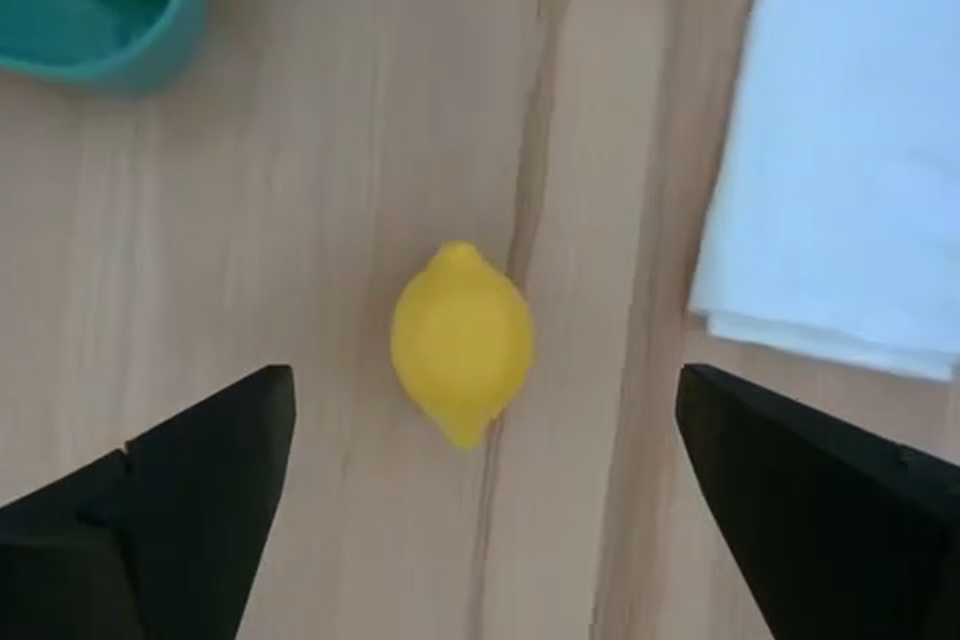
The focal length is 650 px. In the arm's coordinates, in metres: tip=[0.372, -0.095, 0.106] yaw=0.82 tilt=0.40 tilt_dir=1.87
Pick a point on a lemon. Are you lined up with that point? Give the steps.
Lemon: pixel (461, 343)
Where the gripper would land: (415, 352)
Error right in the picture ≈ 0.012 m
Error up in the picture ≈ 0.003 m
Picture right, in the arm's axes = (cos(yaw), sin(yaw)) = (cos(0.82), sin(0.82)) = (0.682, 0.731)
Picture up, in the arm's axes = (-sin(yaw), cos(yaw)) = (-0.731, 0.682)
Move = error right × picture right + error up × picture up = 0.012 × (0.682, 0.731) + 0.003 × (-0.731, 0.682) = (0.006, 0.011) m
Target = tip + move = (0.372, -0.095) + (0.006, 0.011) = (0.378, -0.084) m
Length of the move = √(0.006² + 0.011²) = 0.013 m
Lined up (within 0.02 m)? 0.013 < 0.02, so yes
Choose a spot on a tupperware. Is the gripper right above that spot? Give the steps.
Tupperware: pixel (9, 11)
Where the gripper would land: (415, 352)
Error right in the picture ≈ -0.117 m
Error up in the picture ≈ 0.102 m
Picture right, in the arm's axes = (cos(yaw), sin(yaw)) = (cos(0.82), sin(0.82)) = (0.682, 0.731)
Picture up, in the arm's axes = (-sin(yaw), cos(yaw)) = (-0.731, 0.682)
Move = error right × picture right + error up × picture up = -0.117 × (0.682, 0.731) + 0.102 × (-0.731, 0.682) = (-0.154, -0.016) m
Target = tip + move = (0.372, -0.095) + (-0.154, -0.016) = (0.218, -0.111) m
Length of the move = √((-0.154)² + (-0.016)²) = 0.155 m
Lined up (within 0.02 m)? 0.155 ≥ 0.02, so no
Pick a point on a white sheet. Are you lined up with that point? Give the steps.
White sheet: pixel (879, 141)
Where the gripper would land: (415, 352)
Error right in the picture ≈ 0.175 m
Error up in the picture ≈ 0.070 m
Picture right, in the arm's axes = (cos(yaw), sin(yaw)) = (cos(0.82), sin(0.82)) = (0.682, 0.731)
Picture up, in the arm's axes = (-sin(yaw), cos(yaw)) = (-0.731, 0.682)
Move = error right × picture right + error up × picture up = 0.175 × (0.682, 0.731) + 0.070 × (-0.731, 0.682) = (0.068, 0.176) m
Target = tip + move = (0.372, -0.095) + (0.068, 0.176) = (0.440, 0.081) m
Length of the move = √(0.068² + 0.176²) = 0.189 m
Lined up (within 0.02 m)? 0.189 ≥ 0.02, so no
